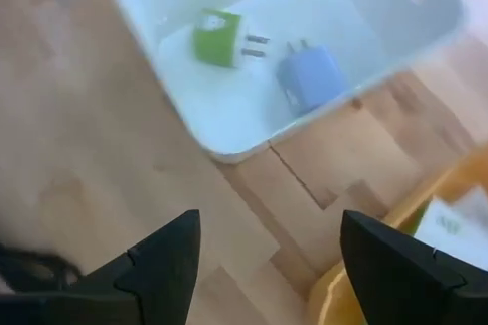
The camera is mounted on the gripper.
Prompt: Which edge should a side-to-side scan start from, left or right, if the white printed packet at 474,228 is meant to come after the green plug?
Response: Left.

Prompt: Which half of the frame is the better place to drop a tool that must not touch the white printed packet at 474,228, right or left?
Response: Left.

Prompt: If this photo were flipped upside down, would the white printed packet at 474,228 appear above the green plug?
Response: Yes.

